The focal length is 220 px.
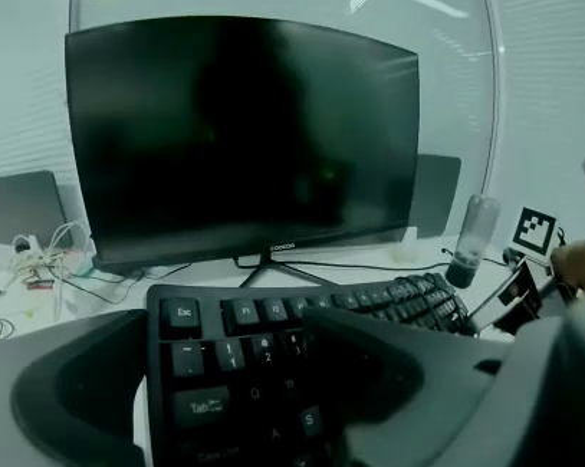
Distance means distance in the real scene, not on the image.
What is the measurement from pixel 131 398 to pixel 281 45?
1.231 feet

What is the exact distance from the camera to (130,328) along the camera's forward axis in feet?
0.233

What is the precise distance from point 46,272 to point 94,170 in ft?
1.167

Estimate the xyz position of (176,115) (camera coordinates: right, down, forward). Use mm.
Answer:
(-139, -148, 218)

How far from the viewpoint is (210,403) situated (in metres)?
0.078

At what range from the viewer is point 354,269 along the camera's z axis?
50.5 centimetres

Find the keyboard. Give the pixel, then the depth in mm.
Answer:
[240,400], 85 mm

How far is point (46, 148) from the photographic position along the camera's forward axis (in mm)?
305

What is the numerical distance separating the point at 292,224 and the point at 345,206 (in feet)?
0.336

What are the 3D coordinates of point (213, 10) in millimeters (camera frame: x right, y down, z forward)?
(-133, -473, 299)

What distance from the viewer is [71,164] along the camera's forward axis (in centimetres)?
34.7

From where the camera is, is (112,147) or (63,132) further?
(63,132)

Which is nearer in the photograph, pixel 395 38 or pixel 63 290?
pixel 63 290

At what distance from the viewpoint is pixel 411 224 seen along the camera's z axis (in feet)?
1.941

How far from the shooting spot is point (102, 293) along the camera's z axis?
309 mm

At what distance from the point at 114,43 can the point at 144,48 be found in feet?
0.136

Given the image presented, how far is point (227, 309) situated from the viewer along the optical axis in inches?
4.06
